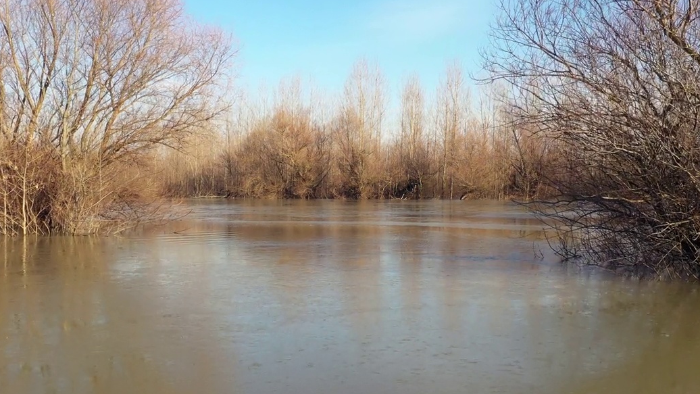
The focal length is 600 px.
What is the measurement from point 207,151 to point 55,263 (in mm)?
41965

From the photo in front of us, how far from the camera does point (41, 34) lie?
13768mm

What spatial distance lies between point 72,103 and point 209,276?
838 cm

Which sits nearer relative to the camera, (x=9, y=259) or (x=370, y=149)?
(x=9, y=259)

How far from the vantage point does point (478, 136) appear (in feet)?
143

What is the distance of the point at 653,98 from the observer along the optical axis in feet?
24.9

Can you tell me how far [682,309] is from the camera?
20.4 feet

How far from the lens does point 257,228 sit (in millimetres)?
16057

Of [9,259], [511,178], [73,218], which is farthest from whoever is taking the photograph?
[511,178]

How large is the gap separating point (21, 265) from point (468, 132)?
38.2 m

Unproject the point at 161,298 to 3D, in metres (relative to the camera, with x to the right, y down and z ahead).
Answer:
(-2.06, 1.11, 6.57)

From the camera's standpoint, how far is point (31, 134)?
13.4m

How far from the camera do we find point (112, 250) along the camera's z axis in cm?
1095

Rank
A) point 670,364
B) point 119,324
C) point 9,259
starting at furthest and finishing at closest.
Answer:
point 9,259
point 119,324
point 670,364

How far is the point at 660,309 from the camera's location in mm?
6202

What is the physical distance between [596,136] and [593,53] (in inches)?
44.8

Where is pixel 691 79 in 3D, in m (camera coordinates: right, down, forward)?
(4.06, -1.40, 7.19)

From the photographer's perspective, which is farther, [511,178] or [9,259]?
[511,178]

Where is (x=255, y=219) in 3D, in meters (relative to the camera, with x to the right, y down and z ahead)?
(-3.10, 0.76, 19.85)

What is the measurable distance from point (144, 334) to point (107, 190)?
1005 cm

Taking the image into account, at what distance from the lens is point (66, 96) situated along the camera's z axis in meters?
14.1

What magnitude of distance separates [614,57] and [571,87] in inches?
26.1

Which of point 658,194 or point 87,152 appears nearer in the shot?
point 658,194
